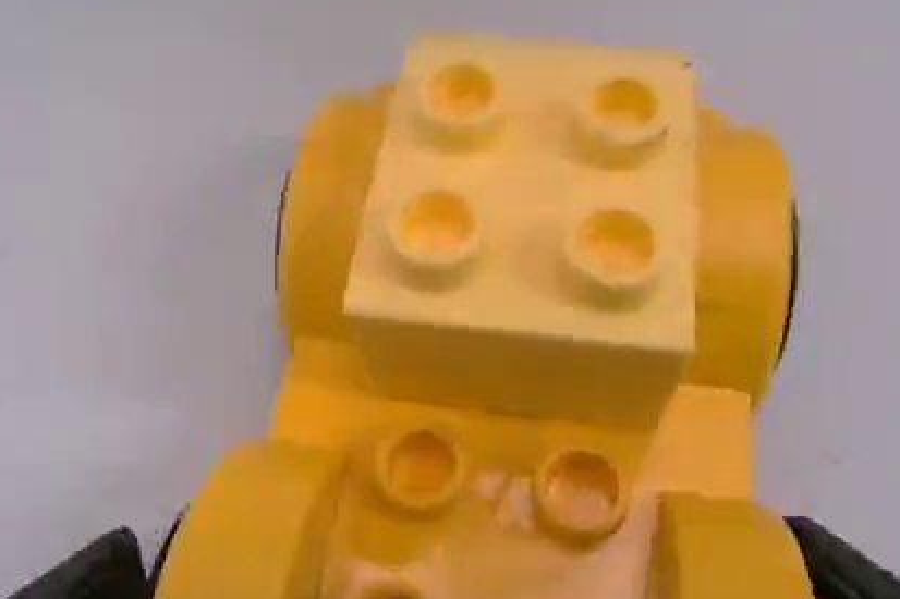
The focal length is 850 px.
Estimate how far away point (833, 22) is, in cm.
14.9
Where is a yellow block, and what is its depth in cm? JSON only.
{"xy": [524, 277], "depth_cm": 8.0}
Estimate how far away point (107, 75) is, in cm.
14.7
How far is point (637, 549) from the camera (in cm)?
8.1
